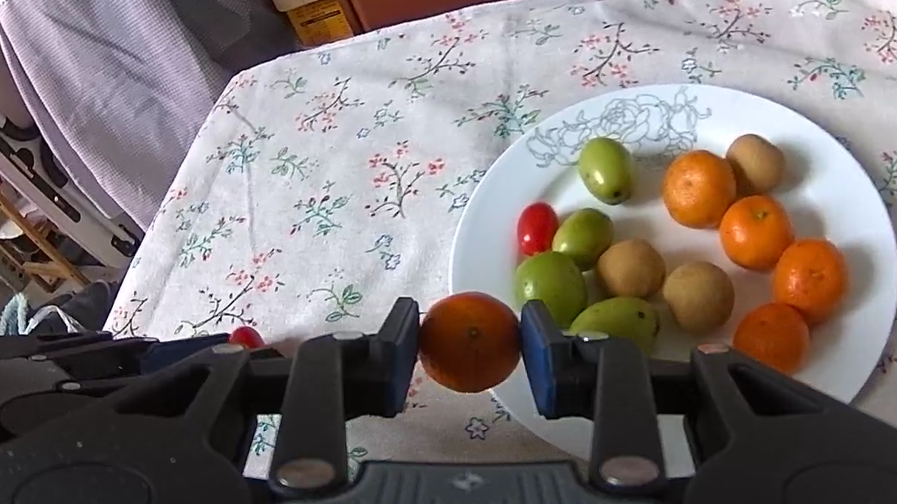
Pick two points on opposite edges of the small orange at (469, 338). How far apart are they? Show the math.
True size ≈ 2.7 cm
Opposite edges: (469, 292), (469, 393)
Size in pixels = 393 - 292 = 101 px
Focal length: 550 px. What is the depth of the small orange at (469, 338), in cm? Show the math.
Depth = focal length * true size / size in pixels = 550 * 2.7 / 101 = 14.7 cm
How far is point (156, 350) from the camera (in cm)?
21.5
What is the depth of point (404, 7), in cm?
41.0
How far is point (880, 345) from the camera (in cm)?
16.1
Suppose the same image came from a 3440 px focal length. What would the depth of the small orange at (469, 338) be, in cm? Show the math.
Depth = focal length * true size / size in pixels = 3440 * 2.7 / 101 = 92.0 cm
